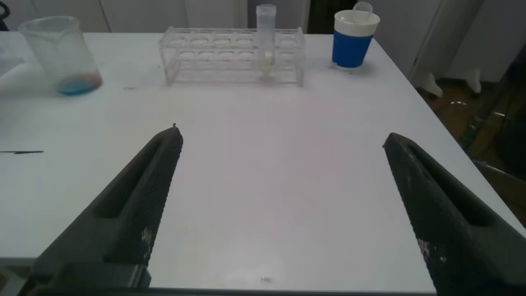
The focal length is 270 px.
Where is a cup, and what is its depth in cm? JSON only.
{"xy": [355, 21], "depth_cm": 48.5}
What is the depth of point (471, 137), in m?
1.032
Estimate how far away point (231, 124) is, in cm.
39.0
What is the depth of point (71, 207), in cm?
28.6
